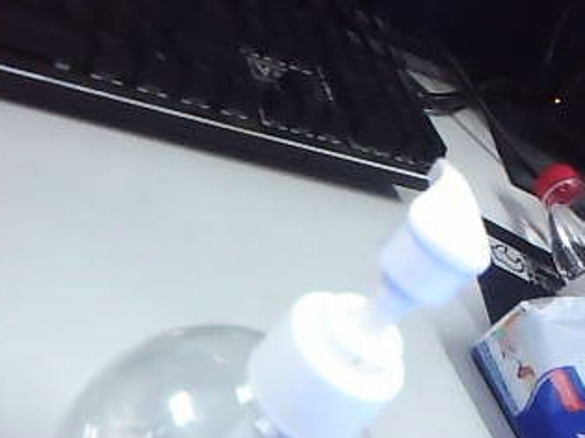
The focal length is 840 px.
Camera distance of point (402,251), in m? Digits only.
0.162
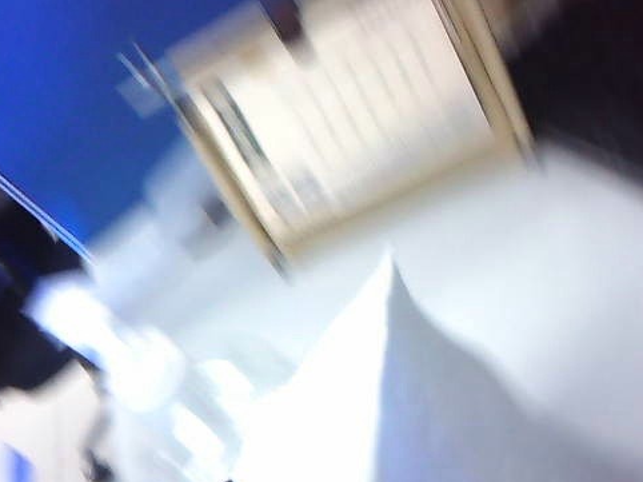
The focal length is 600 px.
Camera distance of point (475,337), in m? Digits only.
0.320
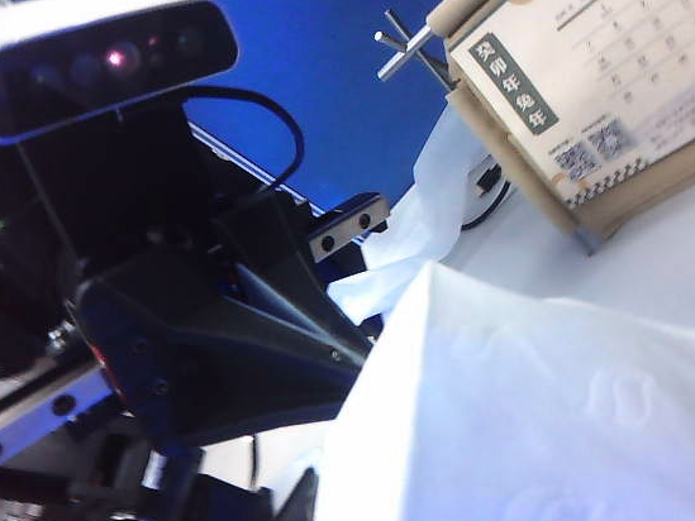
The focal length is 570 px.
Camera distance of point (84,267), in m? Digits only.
0.163
